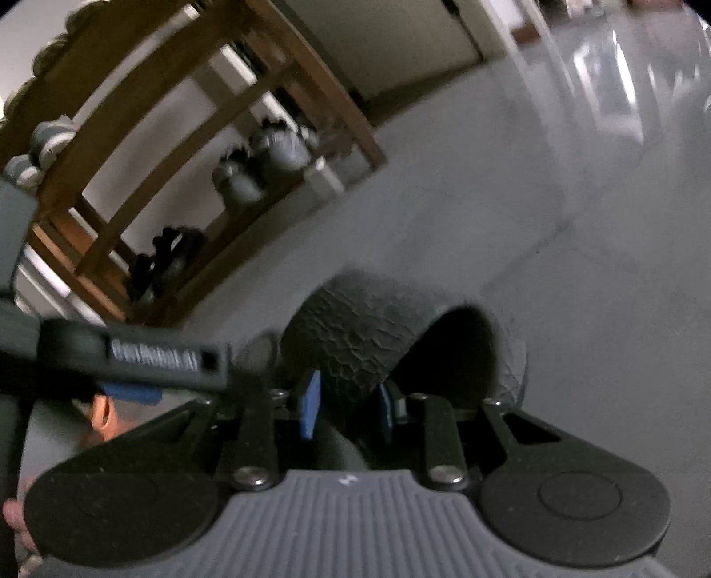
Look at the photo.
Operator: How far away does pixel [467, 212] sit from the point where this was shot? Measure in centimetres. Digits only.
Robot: 36.1
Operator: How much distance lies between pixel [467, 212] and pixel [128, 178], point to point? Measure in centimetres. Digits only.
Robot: 93.9
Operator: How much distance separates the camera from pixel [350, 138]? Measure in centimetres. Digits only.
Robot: 57.9
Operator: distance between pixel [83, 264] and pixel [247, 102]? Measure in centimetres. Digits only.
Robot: 46.7
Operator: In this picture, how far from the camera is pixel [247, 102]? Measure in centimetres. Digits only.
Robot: 50.1
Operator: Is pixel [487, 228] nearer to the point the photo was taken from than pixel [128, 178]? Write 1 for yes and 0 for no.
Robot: 1
